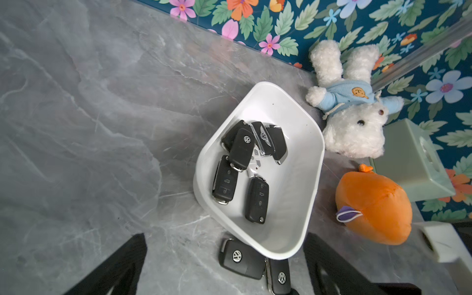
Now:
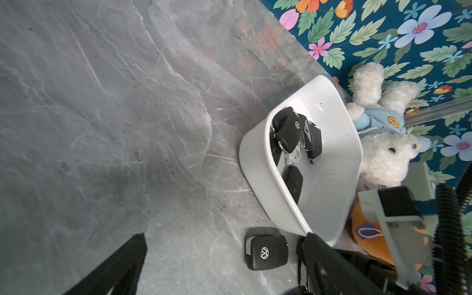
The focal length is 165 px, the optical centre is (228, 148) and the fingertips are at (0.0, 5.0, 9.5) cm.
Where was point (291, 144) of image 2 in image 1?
[244, 162]
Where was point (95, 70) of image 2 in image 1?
[36, 164]
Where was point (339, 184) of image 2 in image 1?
[304, 178]
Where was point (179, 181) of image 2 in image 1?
[135, 233]
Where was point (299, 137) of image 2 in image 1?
[253, 149]
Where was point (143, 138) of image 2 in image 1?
[92, 206]
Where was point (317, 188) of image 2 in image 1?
[287, 188]
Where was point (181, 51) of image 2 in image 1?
[117, 111]
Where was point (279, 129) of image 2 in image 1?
[231, 149]
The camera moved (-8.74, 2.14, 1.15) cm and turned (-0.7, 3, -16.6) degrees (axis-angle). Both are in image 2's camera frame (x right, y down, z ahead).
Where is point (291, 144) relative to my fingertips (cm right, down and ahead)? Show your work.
In image 1: (244, 162)
Lens distortion: small
Without the rotation = (244, 162) rotated by (0.7, -3, 16.6) degrees = (231, 163)
Shift in x = 231 - 291 = -60 px
Pixels from centre = 231 - 228 = 3 px
Depth = (focal length * move right - pixels from centre * move ahead) / shift = (165 * (-8.74) - 3 * 1.15) / (-60) = (-1442.1 - 3.45) / (-60) = -1445.55 / (-60) = 24.1 cm
Right of the camera = (x - centre x) * depth / focal length = (291 - 228) * 24.1 / 165 = 9.2 cm
Down from the camera = (y - centre y) * depth / focal length = (144 - 148) * 24.1 / 165 = -0.6 cm
Offset = (right, down, depth) - fingertips = (9.2, -0.6, 24.1) - (0.0, 5.0, 9.5) = (9.2, -5.6, 14.6) cm
Between the fingers? no
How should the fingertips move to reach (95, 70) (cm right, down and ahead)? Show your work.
In image 1: (36, 164)
Lens distortion: small
Without the rotation = (36, 164) rotated by (0.7, -3, 16.6) degrees = (18, 102)
Shift in x = 18 - 95 = -77 px
Pixels from centre = 18 - 228 = -210 px
Depth = (focal length * move right - pixels from centre * move ahead) / shift = (165 * (-8.74) - (-210) * 1.15) / (-77) = (-1442.1 - (-241.5)) / (-77) = -1200.6 / (-77) = 15.6 cm
Right of the camera ~ -12.6 cm
Down from the camera ~ -6.9 cm
Offset = (right, down, depth) - fingertips = (-12.6, -6.9, 15.6) - (0.0, 5.0, 9.5) = (-12.6, -11.9, 6.1) cm
Between the fingers? no
